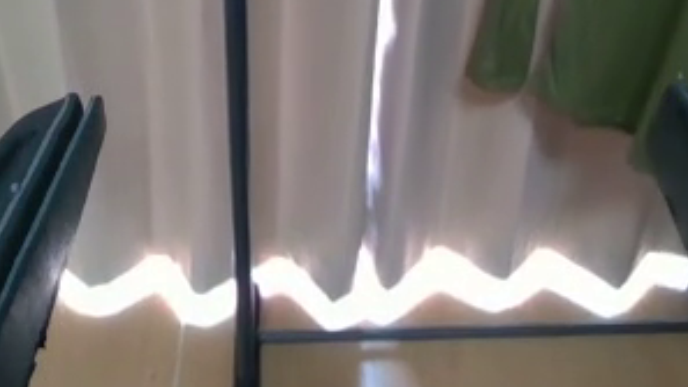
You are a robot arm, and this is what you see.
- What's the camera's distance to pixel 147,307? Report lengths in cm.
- 119.4 cm
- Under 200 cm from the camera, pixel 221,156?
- yes
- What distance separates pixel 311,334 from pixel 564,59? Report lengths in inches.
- 21.6 in
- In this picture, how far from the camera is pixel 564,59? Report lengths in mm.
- 876 mm
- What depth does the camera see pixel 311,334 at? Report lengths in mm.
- 1158 mm
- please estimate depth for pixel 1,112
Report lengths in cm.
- 102.4 cm
